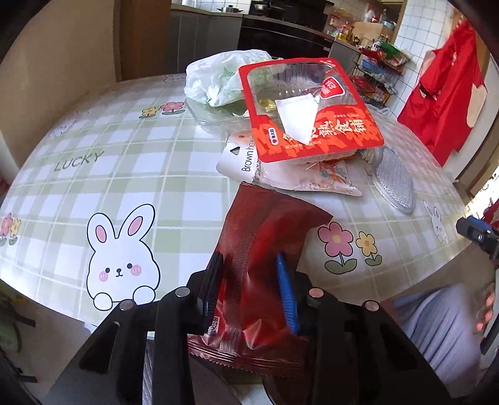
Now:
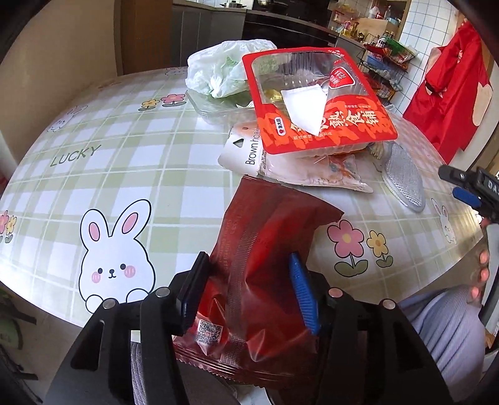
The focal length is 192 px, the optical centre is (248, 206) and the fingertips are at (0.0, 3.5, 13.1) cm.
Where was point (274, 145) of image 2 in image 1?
[268, 154]
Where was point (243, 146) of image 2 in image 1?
[239, 153]
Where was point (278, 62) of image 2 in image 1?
[273, 72]
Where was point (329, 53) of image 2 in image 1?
[321, 63]
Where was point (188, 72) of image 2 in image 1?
[186, 80]
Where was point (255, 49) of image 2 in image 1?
[251, 60]
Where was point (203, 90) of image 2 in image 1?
[201, 99]
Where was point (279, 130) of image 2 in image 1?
[272, 140]
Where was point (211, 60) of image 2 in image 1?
[209, 70]
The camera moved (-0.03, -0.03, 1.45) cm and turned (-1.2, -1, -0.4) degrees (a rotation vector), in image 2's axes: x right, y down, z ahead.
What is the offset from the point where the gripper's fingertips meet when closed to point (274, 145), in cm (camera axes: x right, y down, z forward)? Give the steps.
In image 1: (268, 154)
Lens distortion: small
Without the rotation = (268, 154) rotated by (1.2, 1, 0.4) degrees = (272, 150)
Parallax in y = 150 − 145 = 5 px, too small to triangulate
Depth by eye ≈ 14.1 cm
Right of the camera ≈ 2.0 cm
Down from the camera ≈ -4.7 cm
Offset = (right, down, depth) − fingertips = (2.0, -4.7, 14.1) − (0.0, 3.5, 13.1) = (2.0, -8.2, 1.0) cm
Would the fingertips close on that exact spot? no
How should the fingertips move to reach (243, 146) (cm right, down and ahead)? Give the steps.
In image 1: (239, 153)
Lens distortion: small
Without the rotation = (239, 153) rotated by (1.2, 1, 0.4) degrees = (243, 149)
Parallax in y = 149 − 146 = 3 px, too small to triangulate
Depth by eye ≈ 20.2 cm
Right of the camera ≈ -0.6 cm
Down from the camera ≈ -6.6 cm
Offset = (right, down, depth) − fingertips = (-0.6, -6.6, 20.2) − (0.0, 3.5, 13.1) = (-0.6, -10.1, 7.1) cm
Would the fingertips close on that exact spot? no
